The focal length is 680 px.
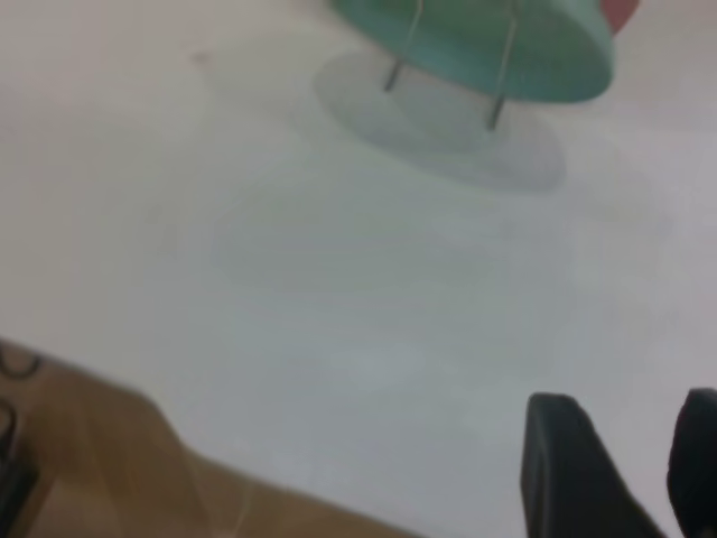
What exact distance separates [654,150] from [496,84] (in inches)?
5.07

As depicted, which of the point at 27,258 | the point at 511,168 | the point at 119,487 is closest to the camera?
the point at 119,487

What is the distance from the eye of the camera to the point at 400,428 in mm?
415

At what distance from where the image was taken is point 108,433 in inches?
15.86

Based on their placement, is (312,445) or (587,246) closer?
(312,445)

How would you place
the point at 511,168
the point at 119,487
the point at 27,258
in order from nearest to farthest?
the point at 119,487, the point at 27,258, the point at 511,168

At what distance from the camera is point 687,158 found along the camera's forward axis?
0.514m

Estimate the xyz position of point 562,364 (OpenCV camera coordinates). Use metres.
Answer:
(0.135, 0.058, 0.440)

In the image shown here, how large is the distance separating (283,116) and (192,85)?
0.238ft

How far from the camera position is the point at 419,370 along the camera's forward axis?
0.431 meters

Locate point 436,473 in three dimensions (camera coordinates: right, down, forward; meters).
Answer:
(0.050, 0.118, 0.406)

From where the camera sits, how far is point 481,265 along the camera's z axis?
465 millimetres

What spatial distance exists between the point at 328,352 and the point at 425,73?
238 mm

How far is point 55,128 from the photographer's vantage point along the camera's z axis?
0.486 m

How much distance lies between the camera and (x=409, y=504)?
0.397 m

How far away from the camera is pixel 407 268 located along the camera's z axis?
46.0 cm

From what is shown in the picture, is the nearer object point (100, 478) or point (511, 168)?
point (100, 478)

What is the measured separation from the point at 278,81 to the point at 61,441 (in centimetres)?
29.2

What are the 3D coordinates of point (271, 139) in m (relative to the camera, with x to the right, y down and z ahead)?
(-0.059, -0.098, 0.495)

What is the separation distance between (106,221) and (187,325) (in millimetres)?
94

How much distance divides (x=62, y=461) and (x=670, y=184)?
450 millimetres

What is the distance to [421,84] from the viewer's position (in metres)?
0.525
